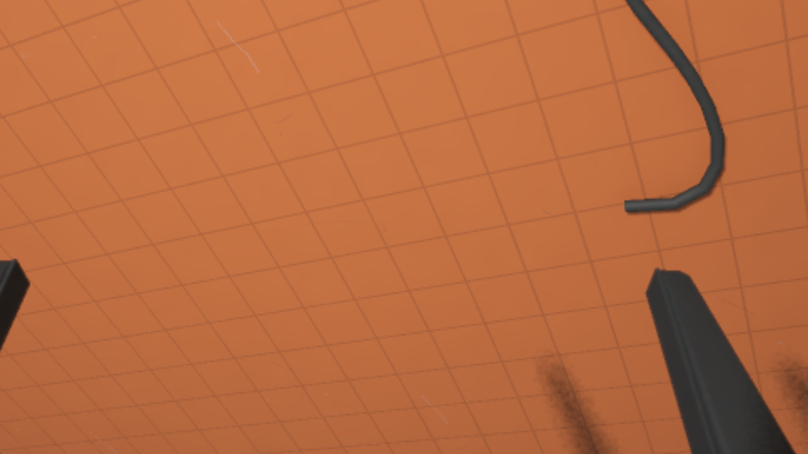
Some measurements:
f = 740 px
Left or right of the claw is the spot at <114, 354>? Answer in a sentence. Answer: Compared with the jaws, the spot at <114, 354> is off to the left.
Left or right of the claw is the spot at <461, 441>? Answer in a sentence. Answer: Compared with the jaws, the spot at <461, 441> is off to the right.
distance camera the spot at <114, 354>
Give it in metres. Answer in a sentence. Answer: The depth of the spot at <114, 354> is 0.484 m.
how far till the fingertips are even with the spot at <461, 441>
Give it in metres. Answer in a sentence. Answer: The approach-axis offset between the TCP and the spot at <461, 441> is 0.141 m.
